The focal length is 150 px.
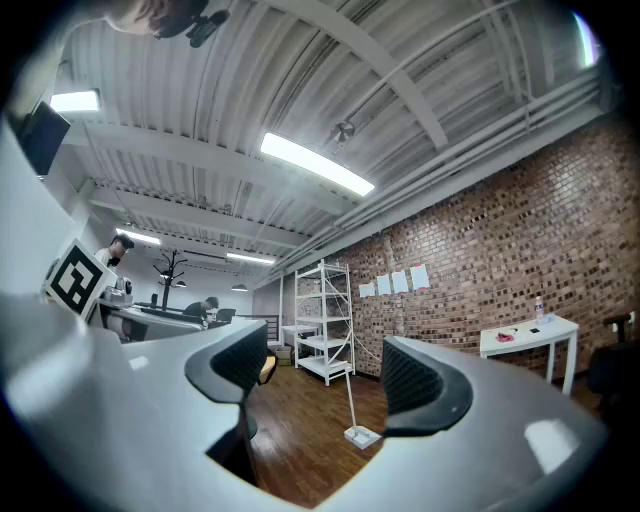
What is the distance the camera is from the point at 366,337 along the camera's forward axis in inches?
84.62

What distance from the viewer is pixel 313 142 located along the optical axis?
1548 millimetres

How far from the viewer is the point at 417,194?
1915 mm

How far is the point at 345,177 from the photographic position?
1.372 m

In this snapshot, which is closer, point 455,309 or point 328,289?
point 455,309

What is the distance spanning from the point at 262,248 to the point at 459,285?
15.023 ft

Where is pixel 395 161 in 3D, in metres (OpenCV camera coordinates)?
(1.028, -1.216, 1.792)

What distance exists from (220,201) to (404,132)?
9.944 ft

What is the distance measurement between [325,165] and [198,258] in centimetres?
502.3

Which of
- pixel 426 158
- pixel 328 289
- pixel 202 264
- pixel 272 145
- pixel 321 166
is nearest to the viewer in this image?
pixel 272 145

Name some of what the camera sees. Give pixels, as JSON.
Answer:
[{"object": "dustpan", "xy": [362, 436]}]

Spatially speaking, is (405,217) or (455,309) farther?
(405,217)

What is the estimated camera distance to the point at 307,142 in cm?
154.5

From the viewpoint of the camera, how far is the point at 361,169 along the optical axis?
195.8cm

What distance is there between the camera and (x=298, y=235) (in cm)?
365.5

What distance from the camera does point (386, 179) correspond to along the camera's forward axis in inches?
83.41

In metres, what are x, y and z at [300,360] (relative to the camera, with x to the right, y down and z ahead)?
(-0.383, 2.093, 2.474)

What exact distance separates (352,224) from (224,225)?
2.455 metres
